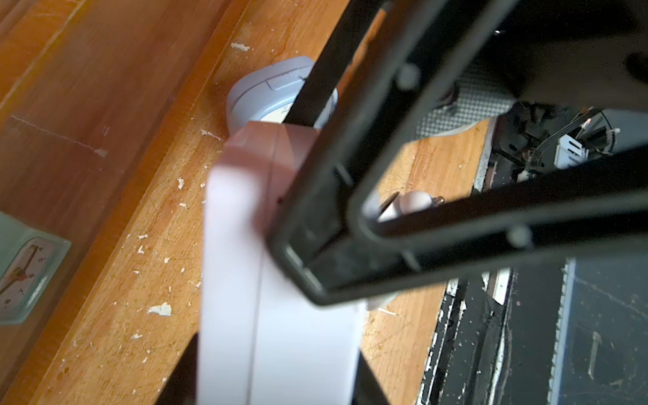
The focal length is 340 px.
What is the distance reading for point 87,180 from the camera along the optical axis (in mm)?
268

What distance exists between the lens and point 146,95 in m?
0.297

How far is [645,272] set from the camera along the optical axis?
44.4 cm

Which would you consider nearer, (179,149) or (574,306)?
(179,149)

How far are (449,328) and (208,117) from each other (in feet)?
0.969

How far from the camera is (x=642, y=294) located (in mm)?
435

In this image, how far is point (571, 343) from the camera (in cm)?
39.3

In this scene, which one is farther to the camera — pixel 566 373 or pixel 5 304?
pixel 566 373

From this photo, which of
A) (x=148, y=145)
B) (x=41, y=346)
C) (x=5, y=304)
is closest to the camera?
(x=5, y=304)

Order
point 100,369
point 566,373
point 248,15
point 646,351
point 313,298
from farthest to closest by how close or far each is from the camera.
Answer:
point 646,351
point 566,373
point 248,15
point 100,369
point 313,298

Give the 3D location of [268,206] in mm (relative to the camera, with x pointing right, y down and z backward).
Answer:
(-10, 0, -61)

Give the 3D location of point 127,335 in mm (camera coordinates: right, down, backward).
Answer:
(-157, 99, -261)

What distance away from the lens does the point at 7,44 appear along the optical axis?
13.0 centimetres

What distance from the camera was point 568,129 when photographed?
44.8 cm

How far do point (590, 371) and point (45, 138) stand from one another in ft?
1.803

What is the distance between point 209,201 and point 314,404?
0.044 m

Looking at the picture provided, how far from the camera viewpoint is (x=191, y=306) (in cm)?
28.1

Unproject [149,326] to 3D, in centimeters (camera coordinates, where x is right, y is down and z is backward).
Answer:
(-14.2, 9.3, -26.8)

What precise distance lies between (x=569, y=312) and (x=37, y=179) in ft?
1.702

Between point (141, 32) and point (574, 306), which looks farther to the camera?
point (574, 306)

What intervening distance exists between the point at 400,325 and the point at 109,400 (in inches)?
9.74

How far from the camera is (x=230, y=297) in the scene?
66 millimetres

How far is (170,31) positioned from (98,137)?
0.128m
